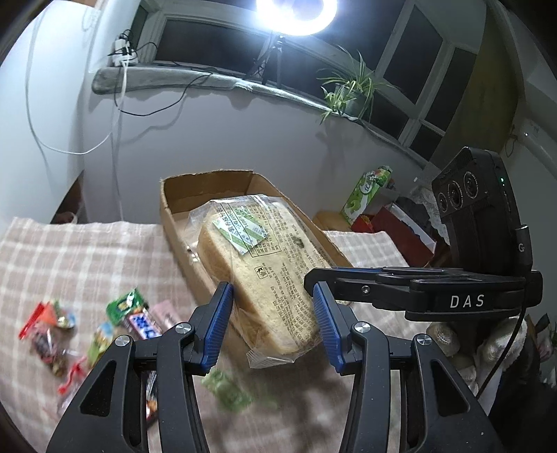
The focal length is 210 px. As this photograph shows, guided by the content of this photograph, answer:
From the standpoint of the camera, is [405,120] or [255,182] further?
[405,120]

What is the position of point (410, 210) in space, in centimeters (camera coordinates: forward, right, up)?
(99.5, 74.3, 11.7)

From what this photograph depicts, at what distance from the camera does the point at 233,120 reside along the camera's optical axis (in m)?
0.57

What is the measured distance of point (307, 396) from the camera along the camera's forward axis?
17.4 centimetres

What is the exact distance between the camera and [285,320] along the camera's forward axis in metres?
0.12

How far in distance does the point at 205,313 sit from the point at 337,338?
0.192 ft

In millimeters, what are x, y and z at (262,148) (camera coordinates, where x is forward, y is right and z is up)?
(675, -39, 277)

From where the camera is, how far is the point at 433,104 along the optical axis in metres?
1.45

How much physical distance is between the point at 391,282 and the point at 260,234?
8.7 centimetres

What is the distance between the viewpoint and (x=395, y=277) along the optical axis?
99mm

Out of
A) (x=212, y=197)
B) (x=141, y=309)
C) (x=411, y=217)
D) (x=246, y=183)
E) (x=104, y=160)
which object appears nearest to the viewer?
(x=141, y=309)

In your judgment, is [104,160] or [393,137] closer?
[104,160]

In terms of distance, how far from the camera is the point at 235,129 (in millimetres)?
600

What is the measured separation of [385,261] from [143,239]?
45.1 centimetres

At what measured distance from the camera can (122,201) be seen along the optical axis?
60.8 centimetres

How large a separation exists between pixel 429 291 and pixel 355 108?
0.78 meters

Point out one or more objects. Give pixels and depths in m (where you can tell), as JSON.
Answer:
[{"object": "open cardboard box", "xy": [181, 216], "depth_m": 0.301}, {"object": "checked tablecloth", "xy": [87, 258]}, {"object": "green carton", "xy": [366, 192], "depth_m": 0.903}, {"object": "potted plant", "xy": [348, 91], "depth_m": 0.574}]

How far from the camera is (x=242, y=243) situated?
130 millimetres
